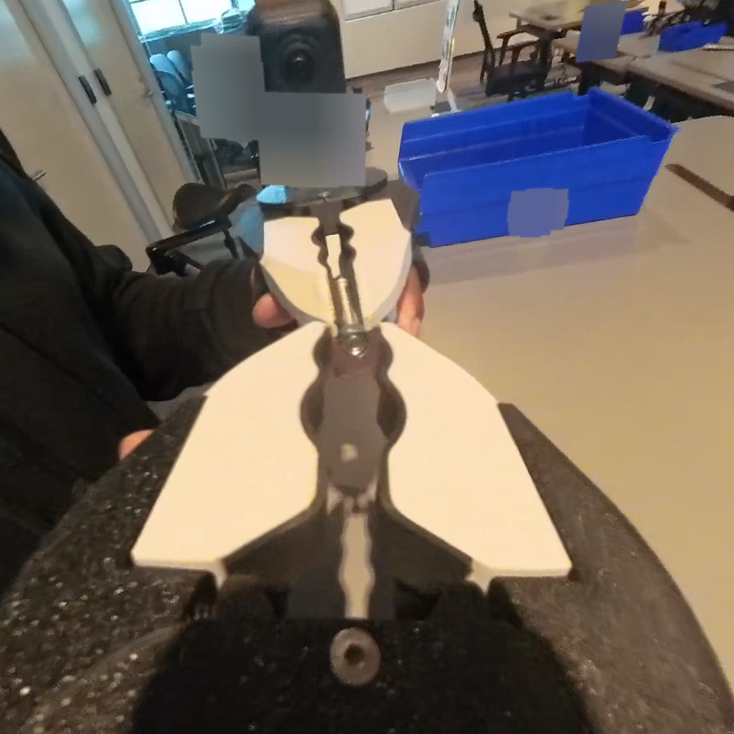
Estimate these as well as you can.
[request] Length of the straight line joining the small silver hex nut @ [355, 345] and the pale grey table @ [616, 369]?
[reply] I get 33.5 centimeters.
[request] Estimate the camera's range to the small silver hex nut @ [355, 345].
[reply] Around 13.5 centimeters.
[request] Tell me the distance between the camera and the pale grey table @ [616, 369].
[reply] Somewhere near 38.7 centimeters.
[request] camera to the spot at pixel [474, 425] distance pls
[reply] Roughly 8.7 centimeters.
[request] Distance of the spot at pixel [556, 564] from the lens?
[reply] Looks like 6.4 centimeters.
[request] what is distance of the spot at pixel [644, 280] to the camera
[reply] That's 46.6 centimeters.
